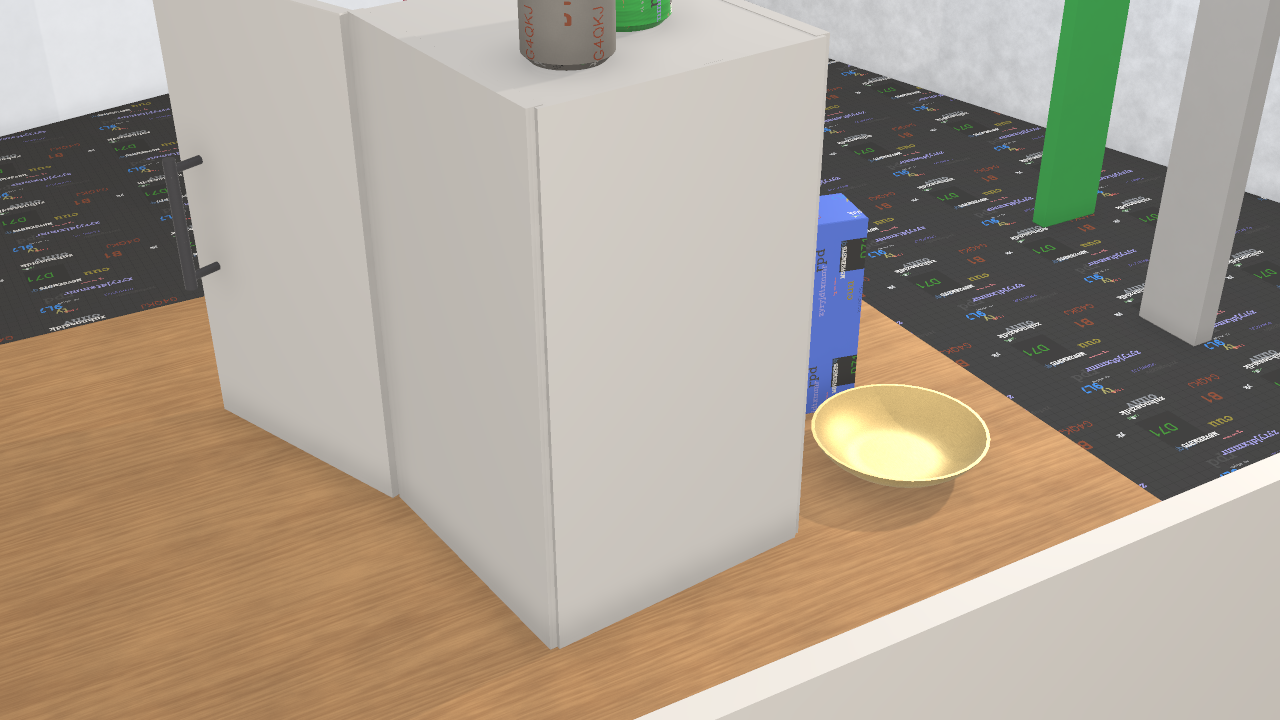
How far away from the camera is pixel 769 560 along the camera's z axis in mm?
1198

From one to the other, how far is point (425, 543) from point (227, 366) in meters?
0.290

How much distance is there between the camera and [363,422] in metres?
1.251

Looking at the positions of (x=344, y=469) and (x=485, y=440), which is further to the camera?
(x=344, y=469)

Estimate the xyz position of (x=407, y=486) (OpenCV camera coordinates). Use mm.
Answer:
(-200, 109, 1253)

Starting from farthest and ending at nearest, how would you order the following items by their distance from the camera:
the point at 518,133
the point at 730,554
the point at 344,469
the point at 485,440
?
the point at 344,469, the point at 730,554, the point at 485,440, the point at 518,133

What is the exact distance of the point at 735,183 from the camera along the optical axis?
1.012 m

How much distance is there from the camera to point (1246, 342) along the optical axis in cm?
313.0

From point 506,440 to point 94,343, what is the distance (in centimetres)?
65.9

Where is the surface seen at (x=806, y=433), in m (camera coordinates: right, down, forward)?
(0.156, 0.069, 1.361)

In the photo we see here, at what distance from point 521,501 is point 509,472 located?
2.3 centimetres

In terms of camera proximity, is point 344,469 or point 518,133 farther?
point 344,469

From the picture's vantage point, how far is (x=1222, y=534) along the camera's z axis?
0.881m

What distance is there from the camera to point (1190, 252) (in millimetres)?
3052

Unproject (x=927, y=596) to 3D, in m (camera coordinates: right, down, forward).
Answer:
(0.229, 0.188, 1.158)

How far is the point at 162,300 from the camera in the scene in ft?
10.869

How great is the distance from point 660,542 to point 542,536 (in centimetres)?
11.2

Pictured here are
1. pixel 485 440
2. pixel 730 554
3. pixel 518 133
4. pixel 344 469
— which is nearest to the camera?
pixel 518 133

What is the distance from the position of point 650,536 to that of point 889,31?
12.019ft

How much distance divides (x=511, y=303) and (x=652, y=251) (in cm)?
10.2

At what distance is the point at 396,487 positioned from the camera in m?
1.270

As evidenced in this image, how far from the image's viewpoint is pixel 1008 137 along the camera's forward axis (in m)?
4.139
